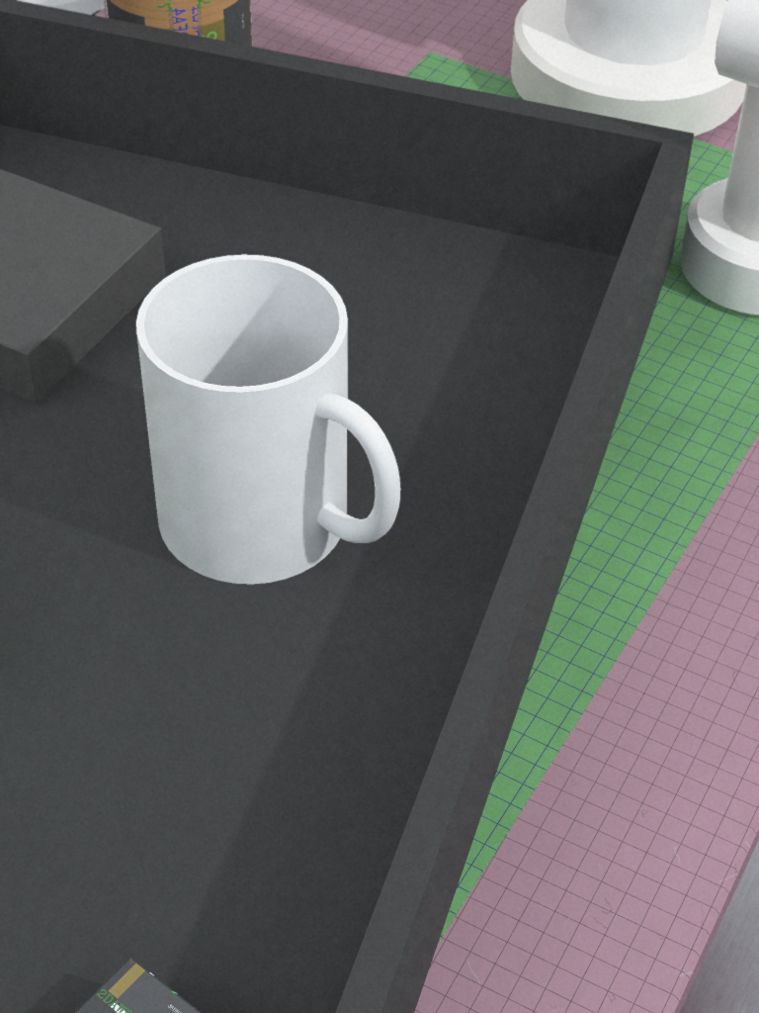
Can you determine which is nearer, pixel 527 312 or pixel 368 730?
pixel 368 730

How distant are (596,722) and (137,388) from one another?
0.895ft

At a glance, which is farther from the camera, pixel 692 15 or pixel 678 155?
pixel 692 15

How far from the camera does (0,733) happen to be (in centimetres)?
66.5

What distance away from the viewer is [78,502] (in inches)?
29.55

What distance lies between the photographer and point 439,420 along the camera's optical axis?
79.0 cm

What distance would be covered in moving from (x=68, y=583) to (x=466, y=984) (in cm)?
24.1

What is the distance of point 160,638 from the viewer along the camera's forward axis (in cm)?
69.9

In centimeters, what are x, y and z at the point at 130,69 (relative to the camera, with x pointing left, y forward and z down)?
(12.9, 89.2, -22.7)

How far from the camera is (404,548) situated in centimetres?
73.5

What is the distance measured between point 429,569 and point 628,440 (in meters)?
0.124

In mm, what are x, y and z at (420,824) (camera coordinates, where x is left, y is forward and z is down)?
(-13, 555, 103)

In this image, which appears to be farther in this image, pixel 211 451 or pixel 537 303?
pixel 537 303

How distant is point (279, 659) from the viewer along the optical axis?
0.692 m

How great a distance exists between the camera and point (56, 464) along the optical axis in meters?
0.766

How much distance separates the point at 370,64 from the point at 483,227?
6.68 inches

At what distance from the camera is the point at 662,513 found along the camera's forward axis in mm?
755
